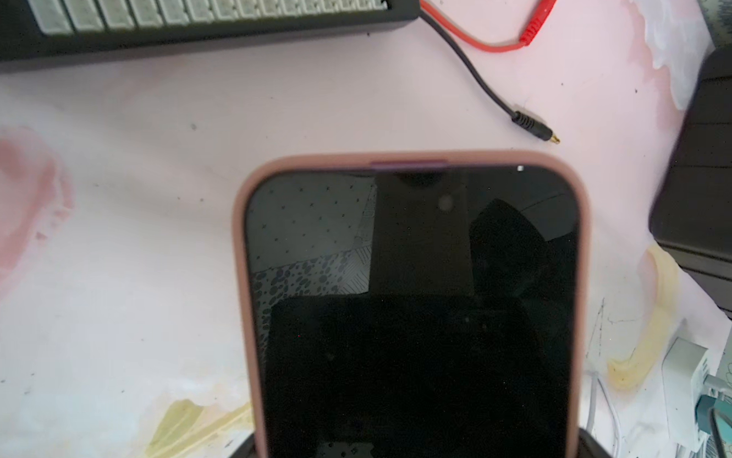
Where along the depth axis is pixel (668, 457), counting from the camera? (Unit: cm) Number only. Answer: 45.5
between pixel (706, 178) and pixel (302, 103) which is further from camera Answer: pixel (706, 178)
Give the depth of pixel (296, 62) relative to the camera. (Unit: cm) Number only. Answer: 15.3
What's the camera depth reading for pixel (75, 178)? (Unit: cm) Number only. Answer: 13.0
